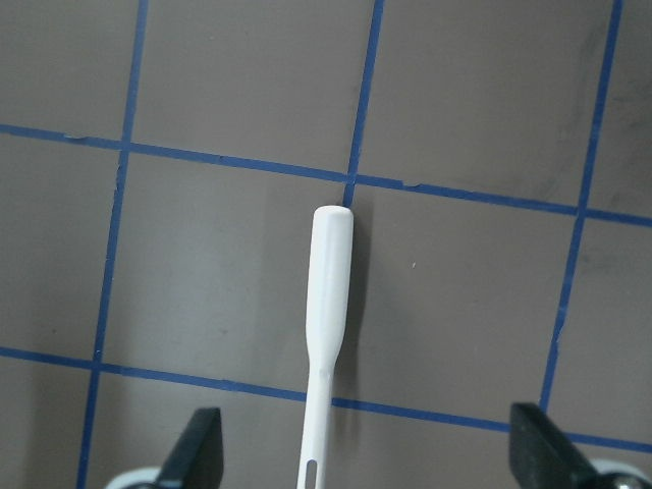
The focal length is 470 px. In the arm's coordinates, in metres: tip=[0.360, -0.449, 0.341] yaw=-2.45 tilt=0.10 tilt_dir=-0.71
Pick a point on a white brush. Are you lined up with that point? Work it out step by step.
White brush: at (329, 270)
Spot straight below the gripper: (347, 305)
Offset right in the image: about -0.016 m
Offset up in the image: about 0.034 m
Image right, in the arm's axes = (cos(yaw), sin(yaw)) = (cos(-2.45), sin(-2.45)) = (-0.770, -0.638)
Image up, in the arm's axes = (-sin(yaw), cos(yaw)) = (0.638, -0.770)
Move = offset right * image right + offset up * image up = -0.016 * (-0.770, -0.638) + 0.034 * (0.638, -0.770) = (0.034, -0.016) m
Goal = tip + move = (0.360, -0.449) + (0.034, -0.016) = (0.394, -0.465) m
Length of the move = sqrt(0.034^2 + (-0.016)^2) = 0.038 m
Lined up (within 0.02 m)? 0.038 >= 0.02, so no
